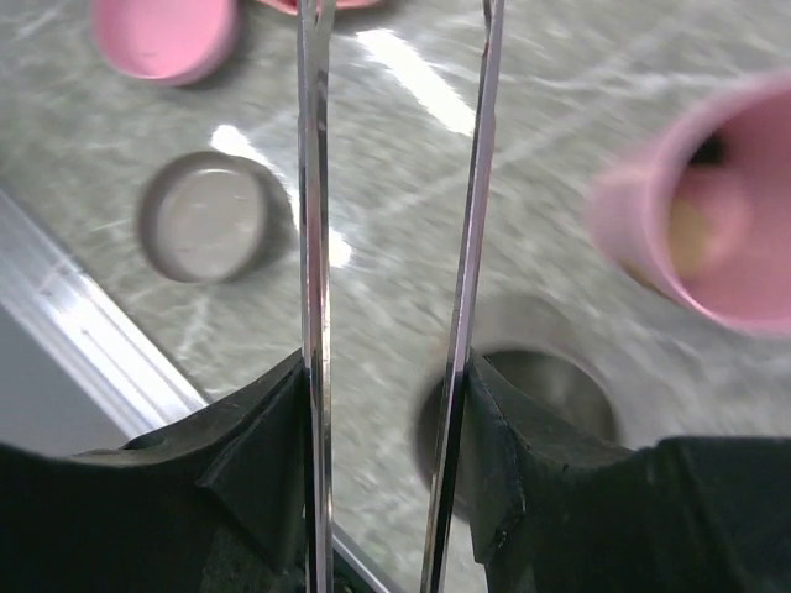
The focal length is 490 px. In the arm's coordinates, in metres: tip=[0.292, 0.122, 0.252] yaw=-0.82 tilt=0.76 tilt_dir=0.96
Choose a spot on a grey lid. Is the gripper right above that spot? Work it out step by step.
Grey lid: pixel (202, 221)
Going straight down, the gripper lands at: (460, 276)
Offset right in the image ≈ -0.218 m
Offset up in the image ≈ 0.045 m
Image right, in the arm's axes = (cos(yaw), sin(yaw)) = (cos(-0.82), sin(-0.82)) = (0.682, -0.731)
Image up, in the arm's axes = (-sin(yaw), cos(yaw)) = (0.731, 0.682)
Move = offset right × image right + offset up × image up = -0.218 × (0.682, -0.731) + 0.045 × (0.731, 0.682) = (-0.116, 0.190) m
Target = tip + move = (0.292, 0.122) + (-0.116, 0.190) = (0.176, 0.312) m
Length of the move = √((-0.116)² + 0.190²) = 0.223 m
Lined up (within 0.02 m)? 0.223 ≥ 0.02, so no
